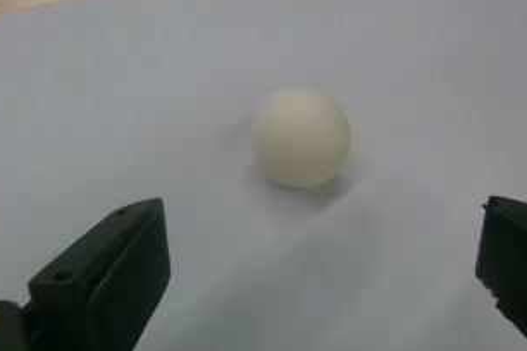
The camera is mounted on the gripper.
Please work out how wide the white ball at (302,136) is.
37 mm
How far does the white ball at (302,136) lie from the point of view of this shot?
134 mm
